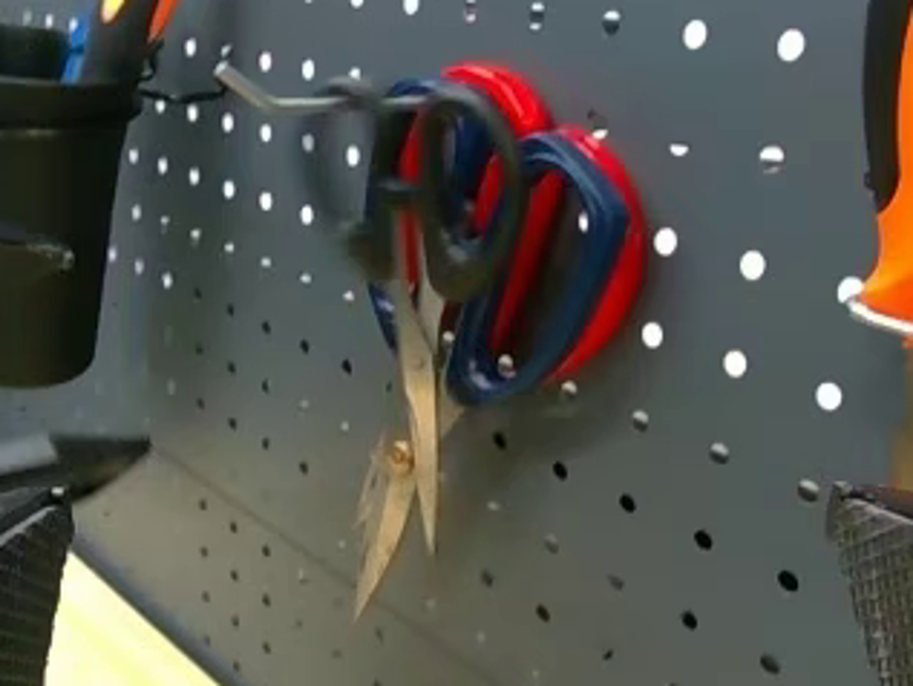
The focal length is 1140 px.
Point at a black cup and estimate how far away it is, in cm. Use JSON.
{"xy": [18, 145], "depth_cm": 35.7}
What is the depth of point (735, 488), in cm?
27.5
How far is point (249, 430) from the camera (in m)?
0.449
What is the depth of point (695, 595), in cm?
29.3
